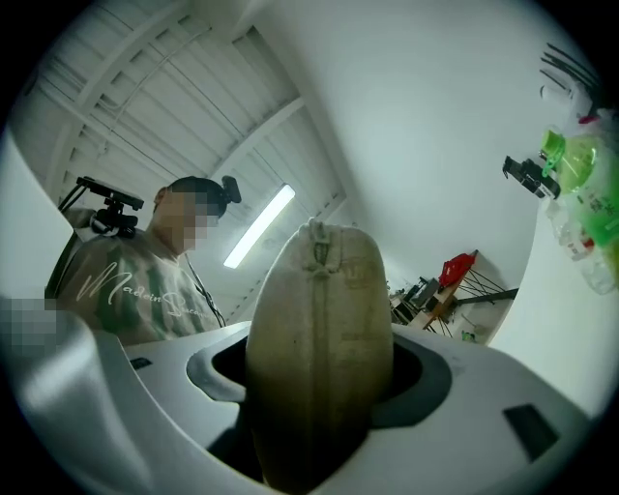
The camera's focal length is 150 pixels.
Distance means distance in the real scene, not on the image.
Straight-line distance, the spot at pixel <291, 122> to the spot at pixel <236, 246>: 1.6 metres.
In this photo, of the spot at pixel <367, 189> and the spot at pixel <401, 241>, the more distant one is the spot at pixel <401, 241>.
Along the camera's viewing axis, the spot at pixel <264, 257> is 2.4 metres out.
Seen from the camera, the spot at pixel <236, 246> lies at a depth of 1.5 metres.
